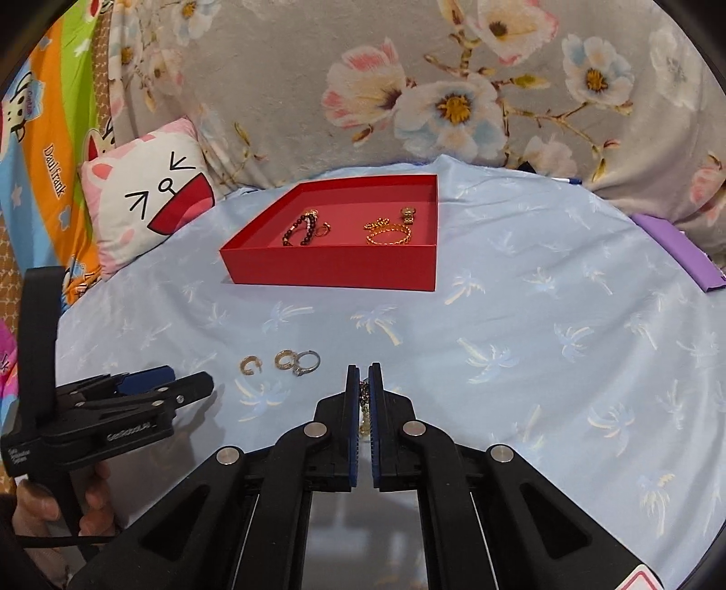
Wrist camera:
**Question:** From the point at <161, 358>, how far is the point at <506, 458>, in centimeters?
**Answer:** 30.0cm.

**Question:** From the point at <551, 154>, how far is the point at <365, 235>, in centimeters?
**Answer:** 43.6cm.

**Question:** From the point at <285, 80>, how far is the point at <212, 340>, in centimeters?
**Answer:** 52.7cm.

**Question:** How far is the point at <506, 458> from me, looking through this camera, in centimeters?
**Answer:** 6.2cm.

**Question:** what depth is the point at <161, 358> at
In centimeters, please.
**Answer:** 23.0cm.

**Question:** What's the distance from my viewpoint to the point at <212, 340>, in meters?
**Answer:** 0.244m.

